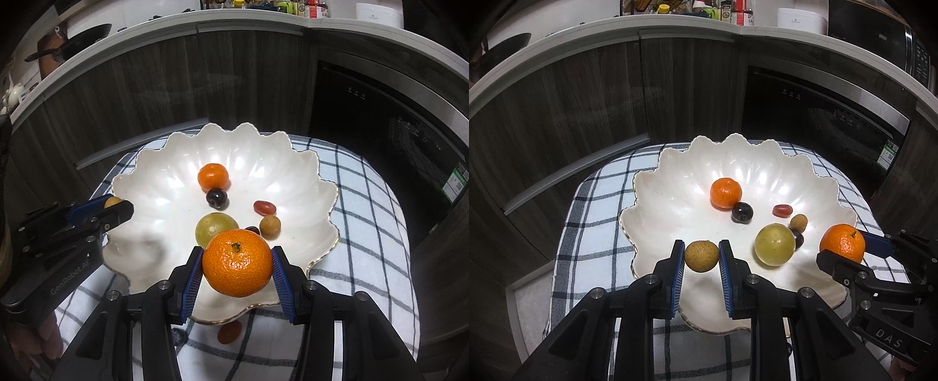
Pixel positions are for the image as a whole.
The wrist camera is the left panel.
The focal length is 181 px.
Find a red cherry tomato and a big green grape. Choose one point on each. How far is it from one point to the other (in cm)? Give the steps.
Red cherry tomato: at (265, 207), depth ≈ 22.6 cm
Big green grape: at (214, 227), depth ≈ 17.5 cm
Offset in the image plane ≈ 6.0 cm
Depth offset = 22.6 − 17.5 = 5.1 cm
Straight-line distance = √(offset in the image plane² + depth offset²) = √(6.0² + 5.1²) = 7.9 cm
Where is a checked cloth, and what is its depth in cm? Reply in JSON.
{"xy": [366, 234], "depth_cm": 20.3}
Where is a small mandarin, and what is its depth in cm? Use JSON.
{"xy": [212, 177], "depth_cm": 24.6}
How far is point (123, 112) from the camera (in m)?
0.455
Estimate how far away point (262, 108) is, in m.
0.598
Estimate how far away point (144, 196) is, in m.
0.243
